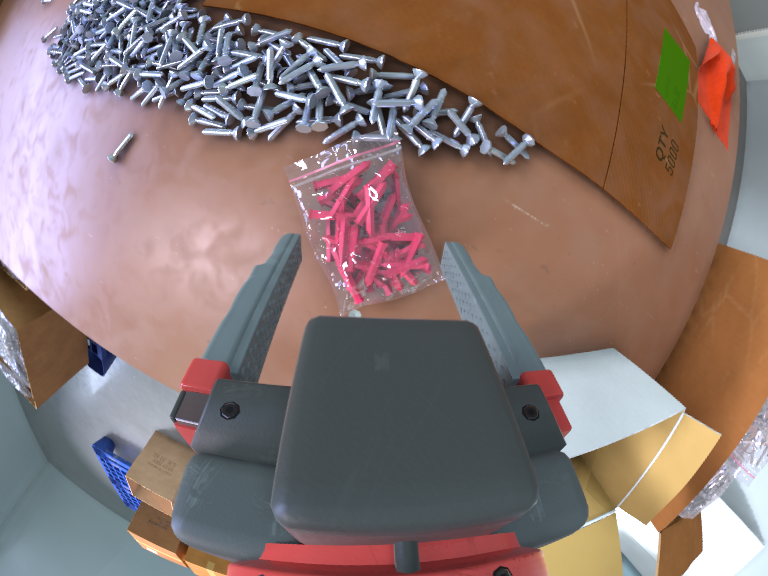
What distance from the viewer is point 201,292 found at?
0.21 metres

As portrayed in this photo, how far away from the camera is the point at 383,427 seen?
33 mm

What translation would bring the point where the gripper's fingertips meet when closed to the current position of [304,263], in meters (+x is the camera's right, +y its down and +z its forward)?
(-0.050, 0.004, 0.040)

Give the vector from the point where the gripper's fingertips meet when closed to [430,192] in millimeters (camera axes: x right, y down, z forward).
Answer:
(38, -44, 29)

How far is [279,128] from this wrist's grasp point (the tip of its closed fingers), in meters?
0.10

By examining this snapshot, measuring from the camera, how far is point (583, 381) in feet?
0.68

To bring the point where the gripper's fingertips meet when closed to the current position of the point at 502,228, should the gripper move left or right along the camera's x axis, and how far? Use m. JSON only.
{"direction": "right", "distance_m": 0.094}

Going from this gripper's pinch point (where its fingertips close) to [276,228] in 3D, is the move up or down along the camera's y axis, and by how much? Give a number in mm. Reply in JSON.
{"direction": "up", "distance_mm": 20}

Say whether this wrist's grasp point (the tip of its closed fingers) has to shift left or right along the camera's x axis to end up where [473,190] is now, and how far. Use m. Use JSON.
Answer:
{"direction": "right", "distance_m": 0.070}

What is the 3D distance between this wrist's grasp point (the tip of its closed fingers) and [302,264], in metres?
0.07

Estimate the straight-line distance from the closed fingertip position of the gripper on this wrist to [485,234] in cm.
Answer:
9.2

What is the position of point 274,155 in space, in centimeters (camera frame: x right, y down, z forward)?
(-7.5, -9.1, 18.1)

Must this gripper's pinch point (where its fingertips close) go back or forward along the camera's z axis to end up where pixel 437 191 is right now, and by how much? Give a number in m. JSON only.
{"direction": "forward", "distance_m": 0.029}

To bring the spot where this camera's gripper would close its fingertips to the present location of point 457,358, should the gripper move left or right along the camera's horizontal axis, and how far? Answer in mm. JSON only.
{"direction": "right", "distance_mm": 18}

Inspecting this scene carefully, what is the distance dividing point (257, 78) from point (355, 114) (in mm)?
73

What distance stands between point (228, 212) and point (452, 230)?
16.2 cm

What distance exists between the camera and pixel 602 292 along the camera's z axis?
0.23 m

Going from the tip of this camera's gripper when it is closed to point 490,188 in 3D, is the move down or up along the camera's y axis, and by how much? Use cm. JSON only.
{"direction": "up", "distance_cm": 5.0}

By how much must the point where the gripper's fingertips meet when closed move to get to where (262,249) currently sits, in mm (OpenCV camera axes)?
(-81, -6, 34)

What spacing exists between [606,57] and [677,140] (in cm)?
12.5
